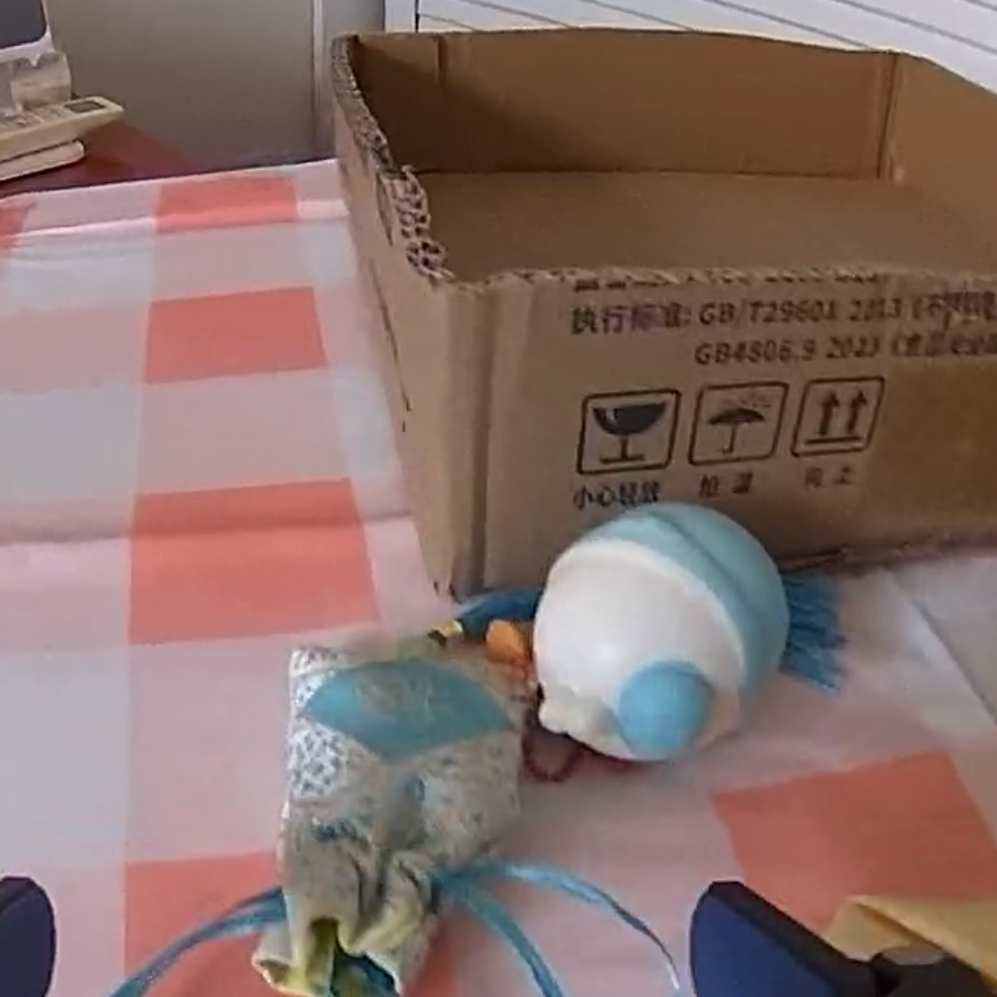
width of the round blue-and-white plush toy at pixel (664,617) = 49 millimetres
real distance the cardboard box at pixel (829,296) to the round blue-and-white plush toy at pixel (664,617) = 75 millimetres
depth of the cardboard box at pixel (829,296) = 196 millimetres
